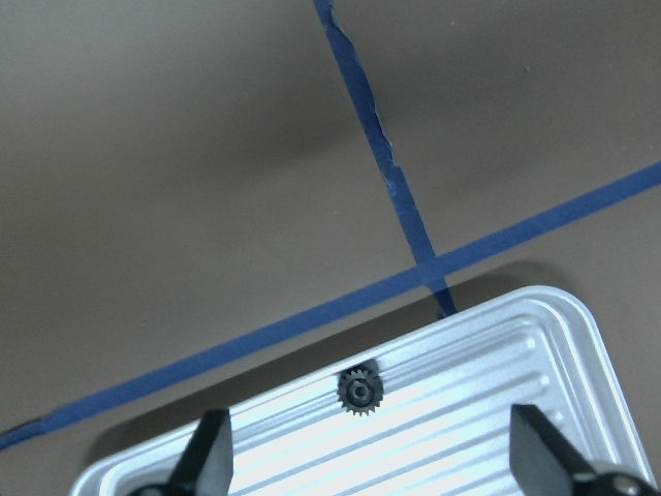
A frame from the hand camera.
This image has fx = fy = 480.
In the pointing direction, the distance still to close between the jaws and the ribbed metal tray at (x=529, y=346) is 7 centimeters.
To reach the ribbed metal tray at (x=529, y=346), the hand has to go right.
